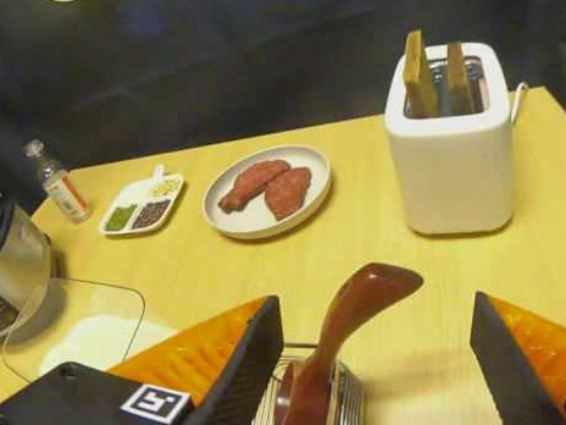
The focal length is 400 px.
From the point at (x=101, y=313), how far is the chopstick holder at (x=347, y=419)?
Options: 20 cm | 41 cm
41 cm
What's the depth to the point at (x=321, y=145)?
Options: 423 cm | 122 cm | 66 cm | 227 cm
66 cm
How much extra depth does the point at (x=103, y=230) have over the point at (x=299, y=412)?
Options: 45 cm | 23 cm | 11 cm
45 cm
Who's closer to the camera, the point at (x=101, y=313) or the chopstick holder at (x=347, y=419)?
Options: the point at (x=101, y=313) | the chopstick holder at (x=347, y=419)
the chopstick holder at (x=347, y=419)
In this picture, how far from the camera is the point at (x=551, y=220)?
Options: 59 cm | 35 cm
35 cm
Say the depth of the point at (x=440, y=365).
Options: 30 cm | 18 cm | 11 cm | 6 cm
30 cm
